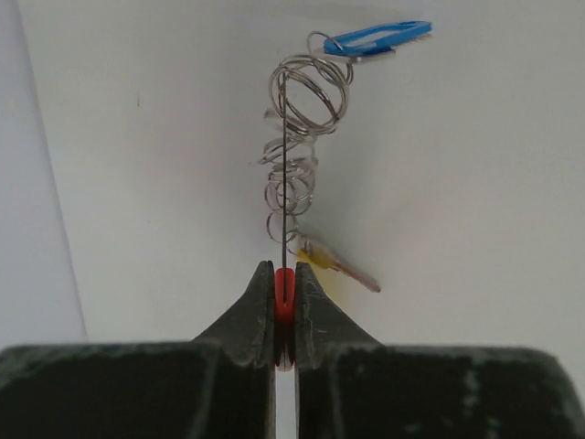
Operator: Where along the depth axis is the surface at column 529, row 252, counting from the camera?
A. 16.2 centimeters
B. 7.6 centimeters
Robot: A
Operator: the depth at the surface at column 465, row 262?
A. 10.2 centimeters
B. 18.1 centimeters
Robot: B
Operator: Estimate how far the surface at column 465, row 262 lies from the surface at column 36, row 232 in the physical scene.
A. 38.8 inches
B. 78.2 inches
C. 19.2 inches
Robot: C
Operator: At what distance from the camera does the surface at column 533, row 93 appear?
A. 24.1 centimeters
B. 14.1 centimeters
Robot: B
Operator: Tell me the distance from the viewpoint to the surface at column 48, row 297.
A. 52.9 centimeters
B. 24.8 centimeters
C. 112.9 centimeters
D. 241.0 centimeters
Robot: A
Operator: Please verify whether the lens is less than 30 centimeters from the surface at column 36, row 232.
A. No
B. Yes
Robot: A
